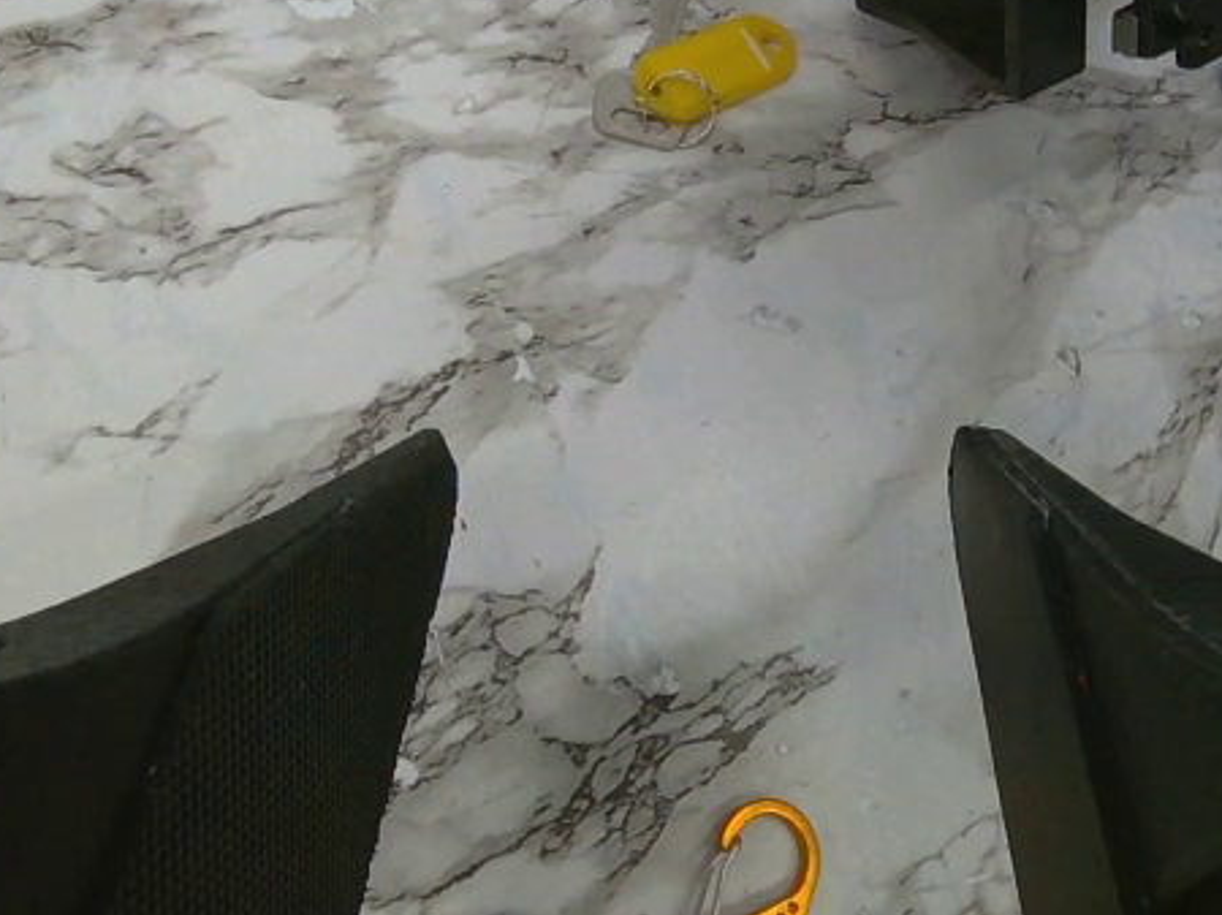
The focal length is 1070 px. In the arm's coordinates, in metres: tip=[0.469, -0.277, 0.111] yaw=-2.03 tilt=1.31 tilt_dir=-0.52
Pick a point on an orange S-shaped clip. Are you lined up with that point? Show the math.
Orange S-shaped clip: pixel (788, 910)
Where the gripper would land if lowered vertically: (624, 579)
Error right in the picture ~ 0.035 m
Error up in the picture ~ -0.065 m
Picture right, in the arm's axes = (cos(yaw), sin(yaw)) = (cos(-2.03), sin(-2.03)) = (-0.443, -0.896)
Picture up, in the arm's axes = (-sin(yaw), cos(yaw)) = (0.896, -0.443)
Move = error right * picture right + error up * picture up = 0.035 * (-0.443, -0.896) + (-0.065) * (0.896, -0.443) = (-0.074, -0.003) m
Target = tip + move = (0.469, -0.277) + (-0.074, -0.003) = (0.395, -0.280) m
Distance to move = sqrt((-0.074)**2 + (-0.003)**2) = 0.074 m
Lined up (within 0.02 m)? 0.074 >= 0.02, so no
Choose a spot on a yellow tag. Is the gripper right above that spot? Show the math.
Yellow tag: pixel (734, 61)
Where the gripper would land if lowered vertically: (624, 579)
Error right in the picture ~ 0.022 m
Error up in the picture ~ 0.135 m
Picture right, in the arm's axes = (cos(yaw), sin(yaw)) = (cos(-2.03), sin(-2.03)) = (-0.443, -0.896)
Picture up, in the arm's axes = (-sin(yaw), cos(yaw)) = (0.896, -0.443)
Move = error right * picture right + error up * picture up = 0.022 * (-0.443, -0.896) + 0.135 * (0.896, -0.443) = (0.111, -0.080) m
Target = tip + move = (0.469, -0.277) + (0.111, -0.080) = (0.580, -0.357) m
Distance to move = sqrt(0.111**2 + (-0.080)**2) = 0.137 m
Lined up (within 0.02 m)? 0.137 >= 0.02, so no
